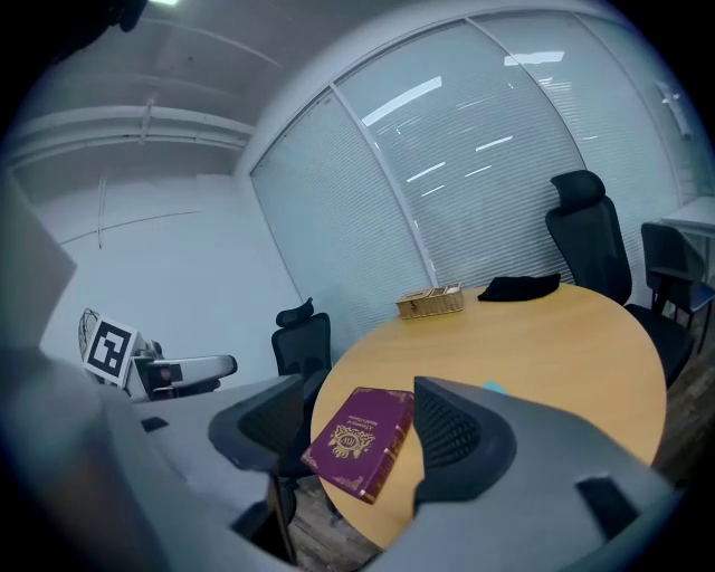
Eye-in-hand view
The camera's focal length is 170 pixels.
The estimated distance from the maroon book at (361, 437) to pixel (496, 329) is 47 cm.
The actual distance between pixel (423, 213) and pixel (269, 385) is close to 94 cm.
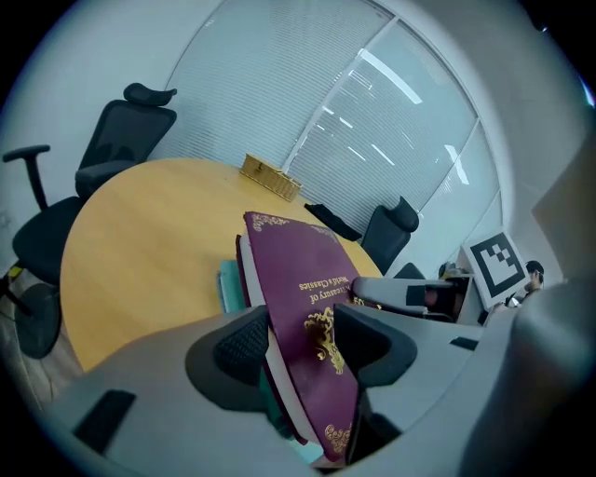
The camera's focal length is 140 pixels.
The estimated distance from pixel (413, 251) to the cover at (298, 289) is 152 cm.
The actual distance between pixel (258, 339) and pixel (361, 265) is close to 53 cm.
